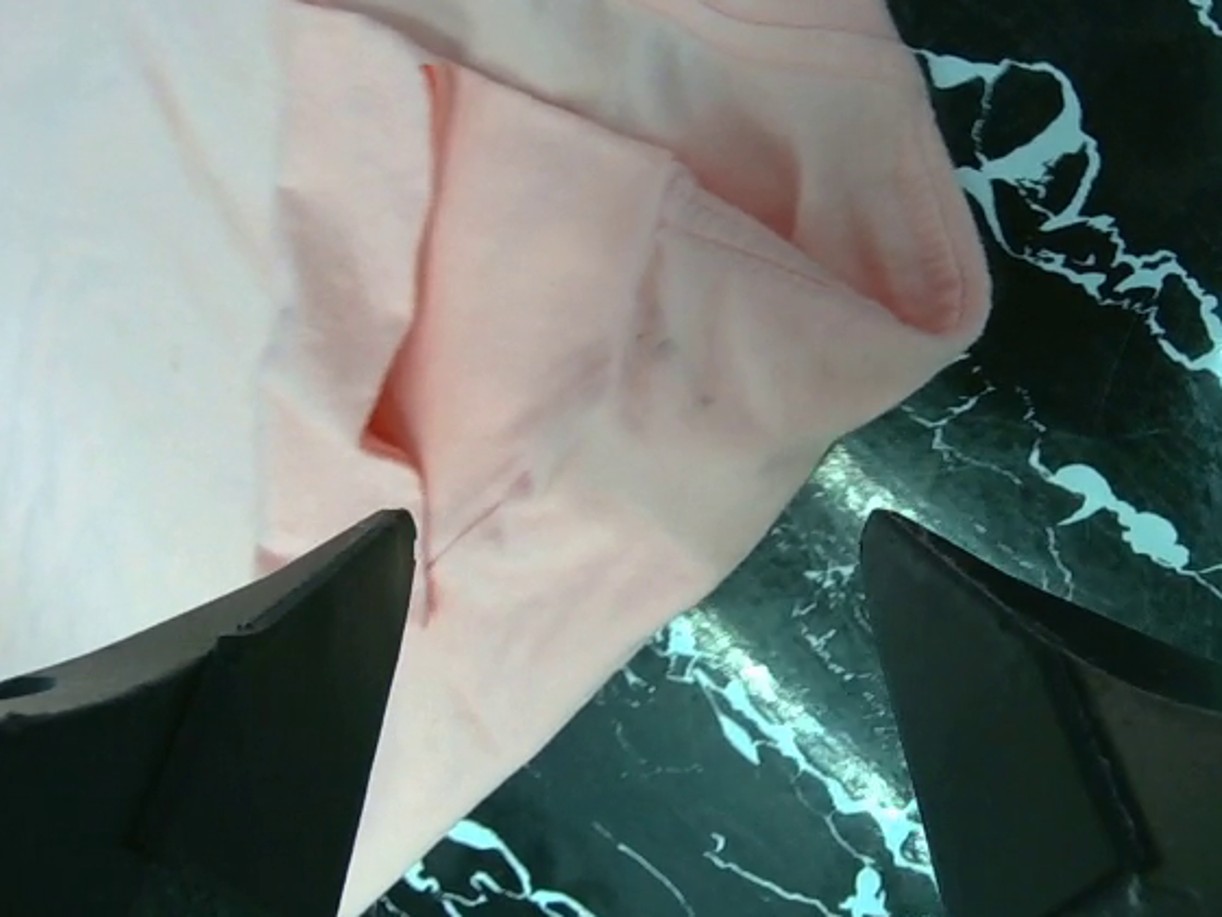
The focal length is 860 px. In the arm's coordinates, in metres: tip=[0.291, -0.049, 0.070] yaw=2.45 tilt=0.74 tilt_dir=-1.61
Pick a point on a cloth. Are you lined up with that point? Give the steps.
Cloth: at (545, 216)
Spot straight below the gripper: (740, 455)
Gap right in the image ≈ -0.051 m
Gap up in the image ≈ 0.050 m
Image right, in the arm's axes = (cos(yaw), sin(yaw)) = (cos(2.45), sin(2.45)) = (-0.770, 0.638)
Image up, in the arm's axes = (-sin(yaw), cos(yaw)) = (-0.638, -0.770)
Move = gap right * image right + gap up * image up = -0.051 * (-0.770, 0.638) + 0.050 * (-0.638, -0.770) = (0.007, -0.071) m
Goal = tip + move = (0.291, -0.049) + (0.007, -0.071) = (0.298, -0.120) m
Length of the move = sqrt(0.007^2 + (-0.071)^2) = 0.071 m
Lined up (within 0.02 m)? 0.071 >= 0.02, so no
